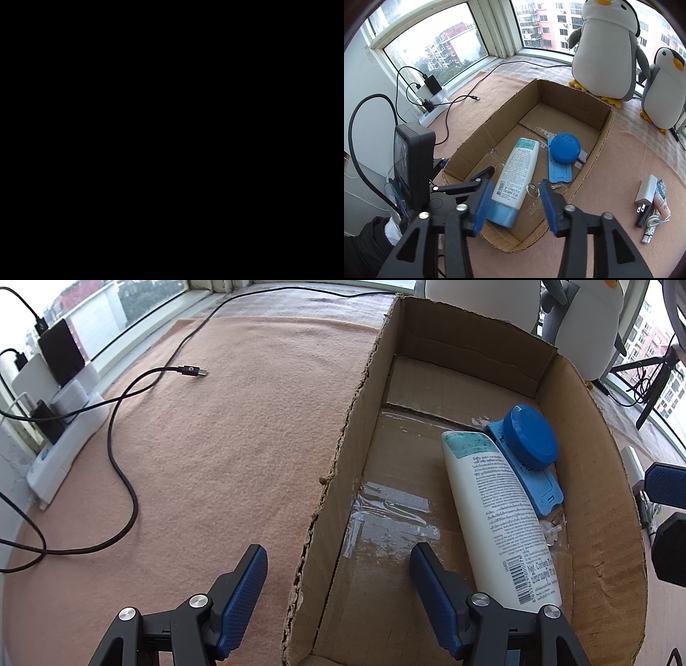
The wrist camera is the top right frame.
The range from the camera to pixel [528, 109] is 0.274m.
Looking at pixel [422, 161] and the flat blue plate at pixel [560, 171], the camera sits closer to pixel [422, 161].
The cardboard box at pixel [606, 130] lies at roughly 0.164m from the camera.
